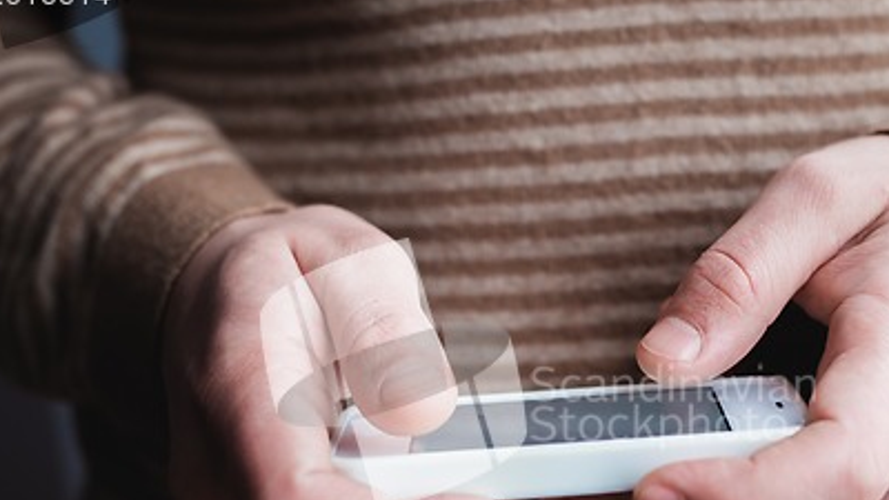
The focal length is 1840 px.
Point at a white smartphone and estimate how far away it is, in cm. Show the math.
Location: (570, 438)
Edge pixels: (338, 465), (801, 412)
Span in pixels = √((801 - 338)² + (465 - 412)²) = 466 px
Physical span ≈ 11.8 cm
Depth = focal length × physical span / span in pixels = 1840 × 11.8 / 466 = 46.6 cm
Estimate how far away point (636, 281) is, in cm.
55.0
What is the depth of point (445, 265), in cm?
55.9
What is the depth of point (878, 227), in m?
0.496
